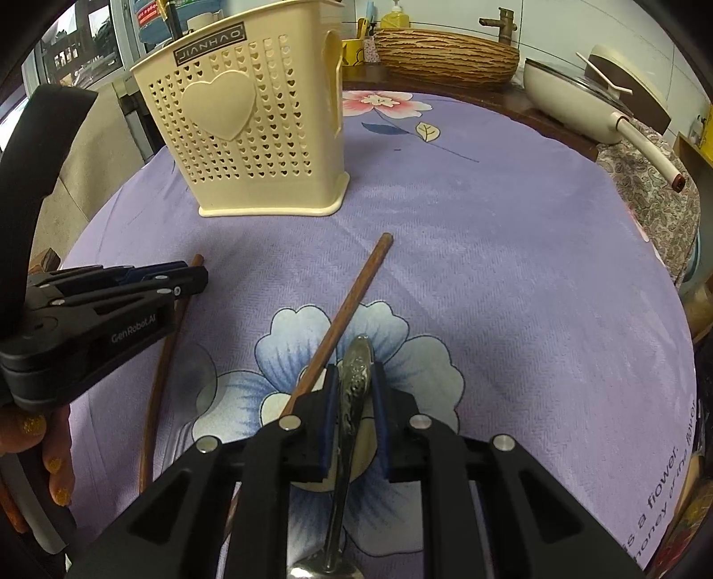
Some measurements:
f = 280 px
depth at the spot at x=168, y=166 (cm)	28.7
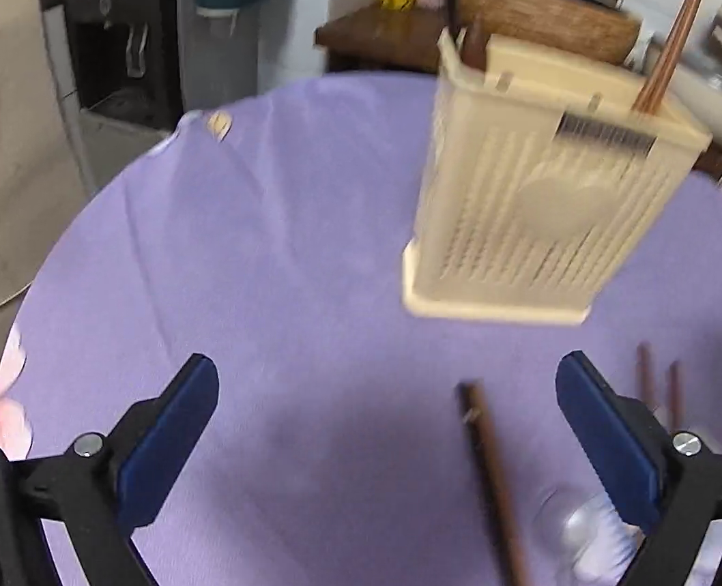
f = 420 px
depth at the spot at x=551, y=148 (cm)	16.2
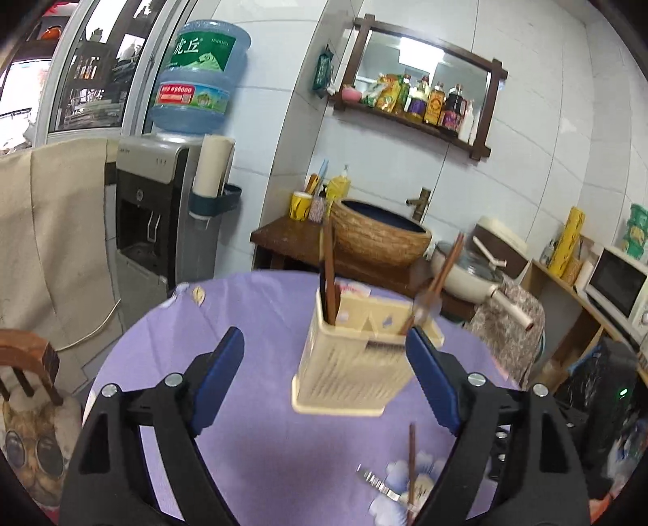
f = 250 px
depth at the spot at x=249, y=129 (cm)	73.1
